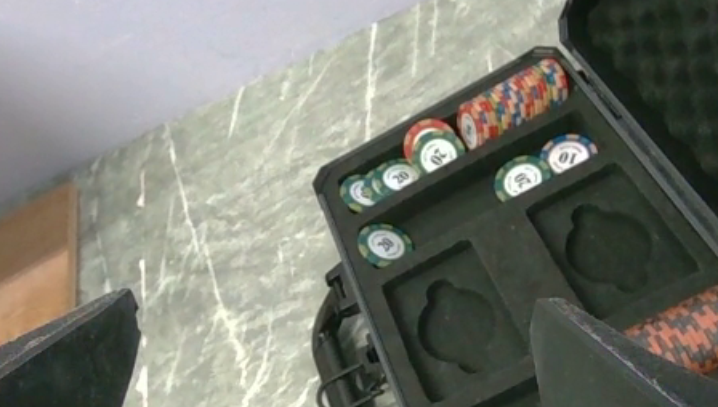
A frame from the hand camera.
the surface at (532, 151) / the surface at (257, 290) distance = 24.8cm
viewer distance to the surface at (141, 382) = 57.3cm
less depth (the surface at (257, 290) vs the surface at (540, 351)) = the surface at (540, 351)
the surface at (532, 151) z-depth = 49.7cm
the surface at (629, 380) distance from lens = 9.6cm
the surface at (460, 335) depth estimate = 44.7cm
